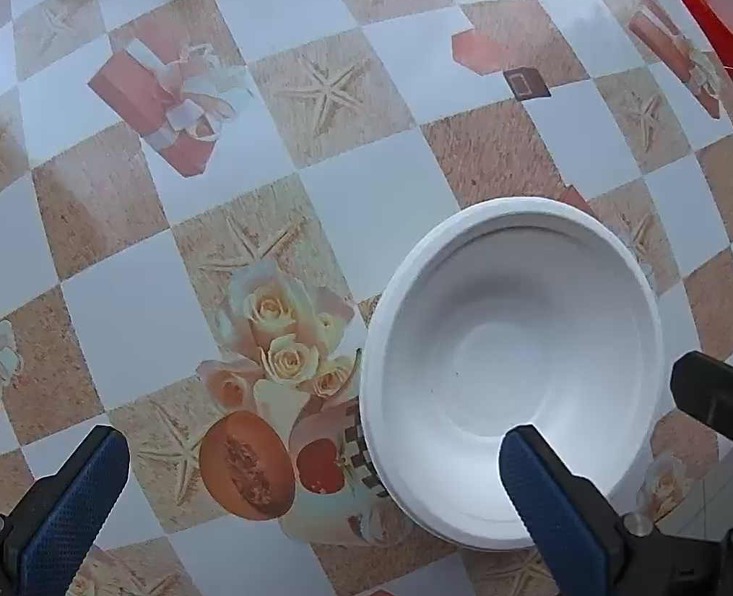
Measured from the camera, the checked table at pixel (195,128) is 19.6 centimetres away.
The white bowl at pixel (511,367) is at a depth of 19.1 centimetres.
Seen from the camera, the spot at pixel (142,216) lies at a depth of 19.1 centimetres.
